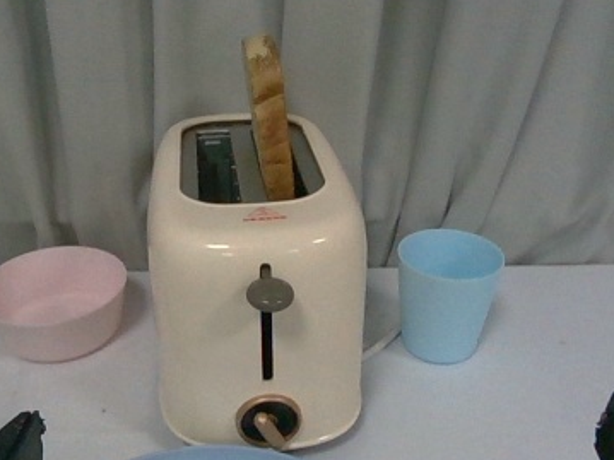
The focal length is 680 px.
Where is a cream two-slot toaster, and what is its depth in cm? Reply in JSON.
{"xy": [259, 281], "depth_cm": 35.8}
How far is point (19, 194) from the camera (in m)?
0.589
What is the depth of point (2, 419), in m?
0.485
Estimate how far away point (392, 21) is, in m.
0.514
